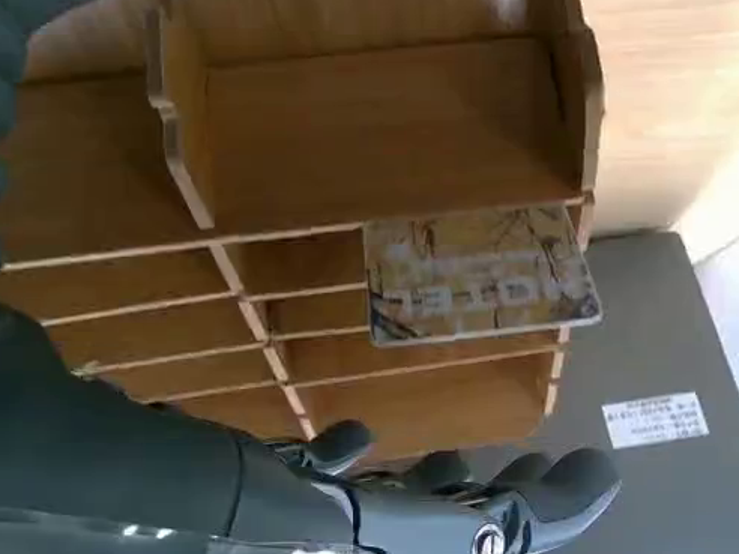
[request] Give a pixel on a card, and its distance along the optical axis in cm.
[reply] (476, 277), 15.2 centimeters
[request] Find the depth of pixel (338, 54). Use cm.
[reply] Looking through the camera, pixel (338, 54) is about 17.8 centimeters away.
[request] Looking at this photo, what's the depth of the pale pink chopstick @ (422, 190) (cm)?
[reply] The camera can't see the pale pink chopstick from here.
[request] Please determine how far apart pixel (636, 490) and pixel (539, 296) are. Use cm.
[reply] The 3D distance between pixel (636, 490) and pixel (539, 296) comes to 28.5 centimeters.
[request] How far do you reckon pixel (24, 219) is from the rack @ (304, 164) (cm)?
[reply] The distance separating pixel (24, 219) and the rack @ (304, 164) is roughly 6.9 centimeters.
